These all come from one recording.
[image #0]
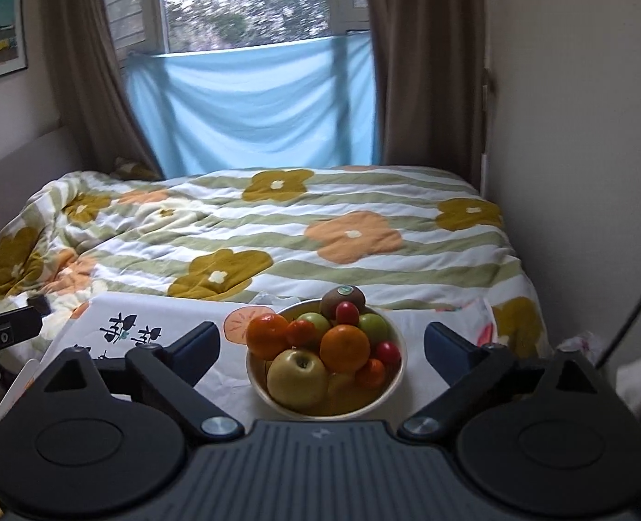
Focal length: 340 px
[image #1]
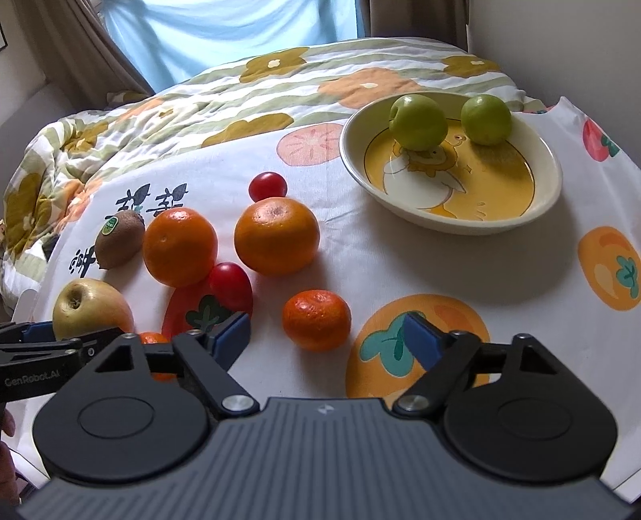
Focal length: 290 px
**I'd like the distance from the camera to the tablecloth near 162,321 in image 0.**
53.0 centimeters

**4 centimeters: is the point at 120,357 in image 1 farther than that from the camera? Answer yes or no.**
yes

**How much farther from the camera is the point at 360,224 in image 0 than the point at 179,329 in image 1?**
88.5 centimeters

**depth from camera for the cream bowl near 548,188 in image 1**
19.0 centimeters

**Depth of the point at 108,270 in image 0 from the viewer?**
100.2 centimeters

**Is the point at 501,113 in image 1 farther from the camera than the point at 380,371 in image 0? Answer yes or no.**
no

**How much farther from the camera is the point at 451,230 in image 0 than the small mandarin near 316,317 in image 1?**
85.4 centimeters

